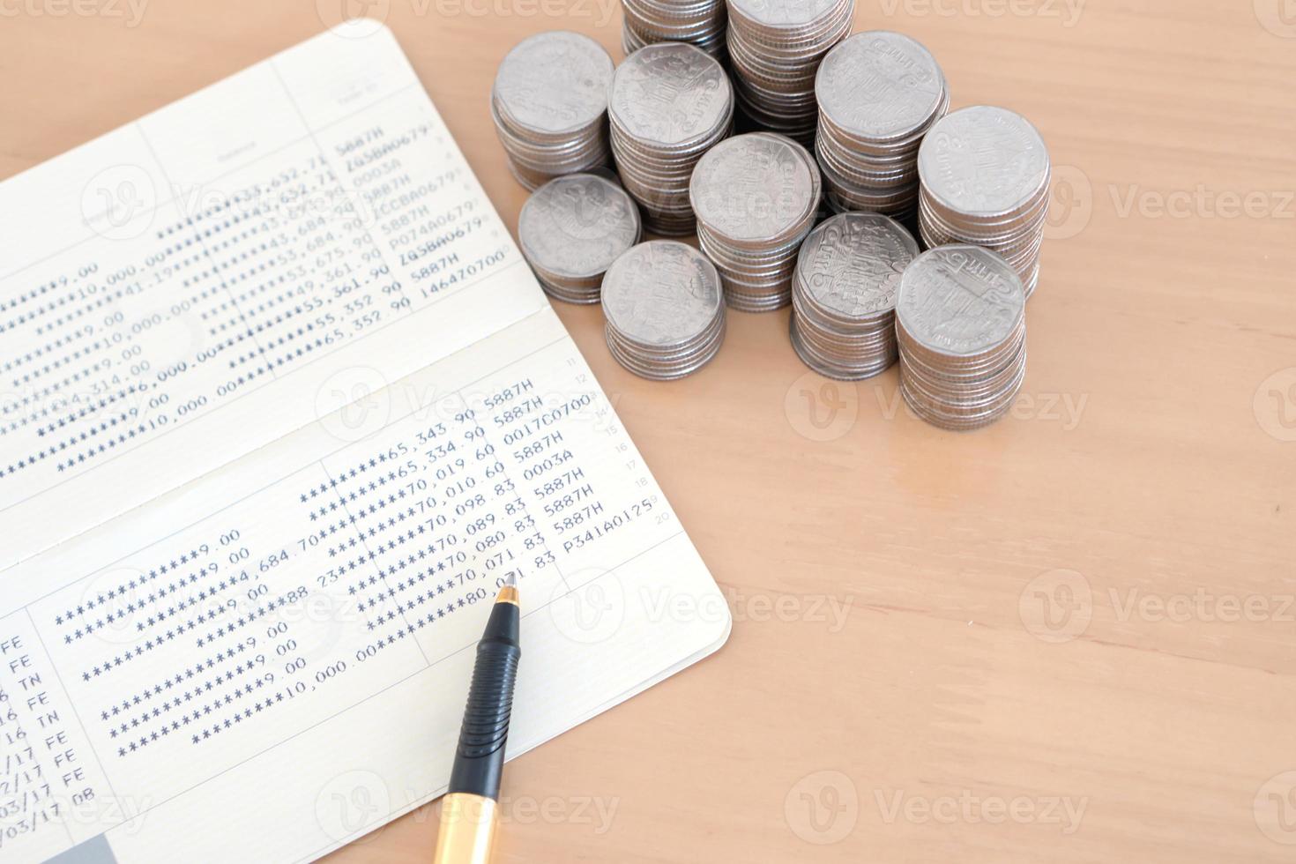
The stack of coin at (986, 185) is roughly 0.026m across.
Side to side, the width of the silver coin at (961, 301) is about 0.024m.
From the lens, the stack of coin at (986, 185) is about 0.304m away.
